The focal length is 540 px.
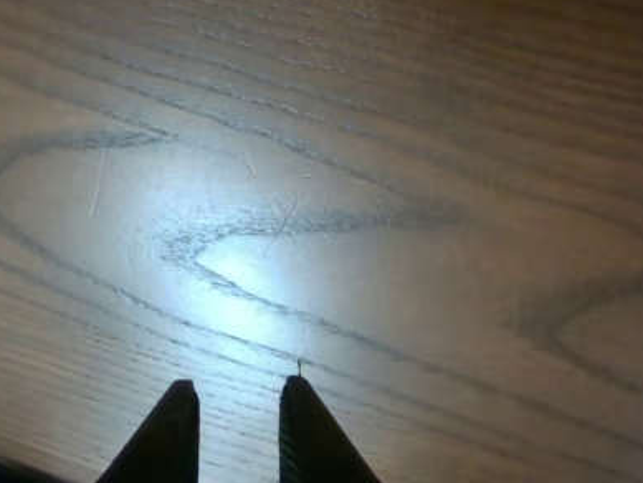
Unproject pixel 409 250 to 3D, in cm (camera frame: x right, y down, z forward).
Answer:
(3.2, 0.3, 21.0)

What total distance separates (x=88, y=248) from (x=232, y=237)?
0.210 feet

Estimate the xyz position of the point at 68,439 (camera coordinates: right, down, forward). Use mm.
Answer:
(-129, 101, 260)

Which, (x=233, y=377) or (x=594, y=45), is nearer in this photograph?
(x=594, y=45)

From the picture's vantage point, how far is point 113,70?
0.19 meters

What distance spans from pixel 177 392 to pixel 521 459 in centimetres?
20.2

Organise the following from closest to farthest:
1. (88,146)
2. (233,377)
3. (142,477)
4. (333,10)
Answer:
(142,477) < (333,10) < (88,146) < (233,377)

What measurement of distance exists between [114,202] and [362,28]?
11.6 cm

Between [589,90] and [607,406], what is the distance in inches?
4.89

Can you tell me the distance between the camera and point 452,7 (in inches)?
6.96

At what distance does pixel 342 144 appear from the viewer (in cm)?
19.5

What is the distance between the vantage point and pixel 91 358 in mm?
240

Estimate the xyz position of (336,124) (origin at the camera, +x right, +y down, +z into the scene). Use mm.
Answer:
(5, -42, 193)

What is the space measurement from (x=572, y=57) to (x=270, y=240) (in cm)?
11.9

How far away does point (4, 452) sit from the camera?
10.54 inches

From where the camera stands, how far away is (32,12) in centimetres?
18.2

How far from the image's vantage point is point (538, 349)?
0.22 meters

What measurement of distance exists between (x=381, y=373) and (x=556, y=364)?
6.6 centimetres

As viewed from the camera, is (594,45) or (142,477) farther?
(594,45)

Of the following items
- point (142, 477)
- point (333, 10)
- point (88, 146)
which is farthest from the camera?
point (88, 146)

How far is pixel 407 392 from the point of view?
0.768 feet

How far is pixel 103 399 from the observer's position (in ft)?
0.82

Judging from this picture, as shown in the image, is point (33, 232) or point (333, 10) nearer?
point (333, 10)
